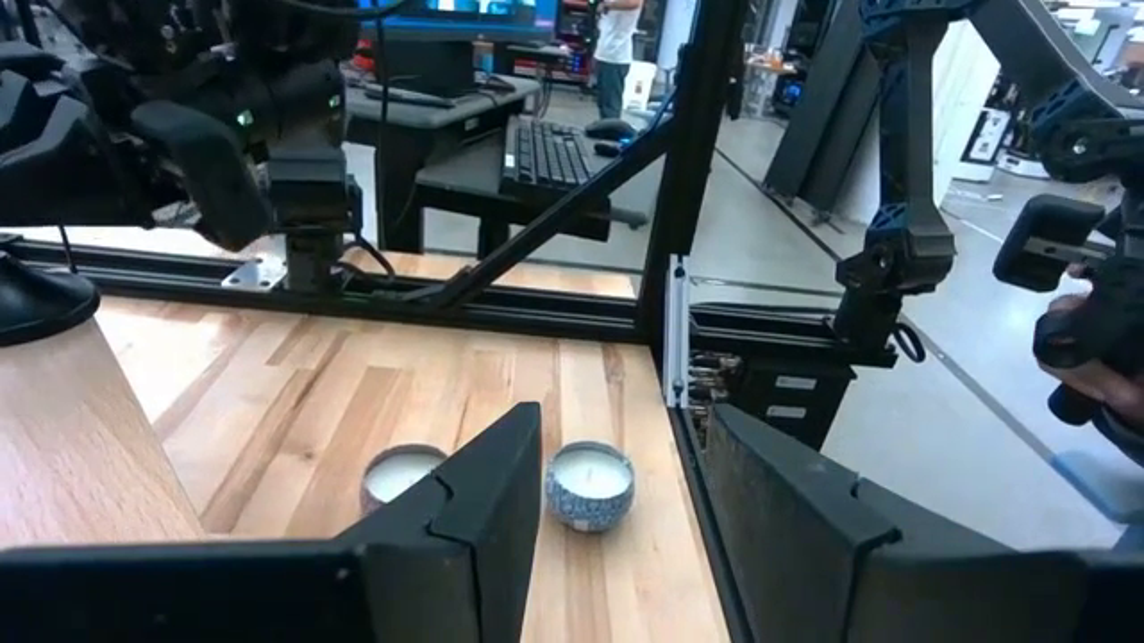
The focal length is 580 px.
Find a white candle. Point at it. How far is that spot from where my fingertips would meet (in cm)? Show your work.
Where the fingertips would meet: at (630, 428), depth ~ 11.0 cm
White candle: at (594, 474), depth ~ 39.7 cm
Ahead = object depth - fingertip depth = 39.7 - 11.0 = 28.7 cm
Right of the fingertips ~ 0.2 cm
Down from the fingertips ~ 8.2 cm
Straight-line distance = sqrt(ahead**2 + right**2 + down**2) = sqrt(28.7**2 + 0.2**2 + 8.2**2) = 29.8 cm
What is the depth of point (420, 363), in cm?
54.1
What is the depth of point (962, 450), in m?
1.955
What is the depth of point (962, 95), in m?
3.317
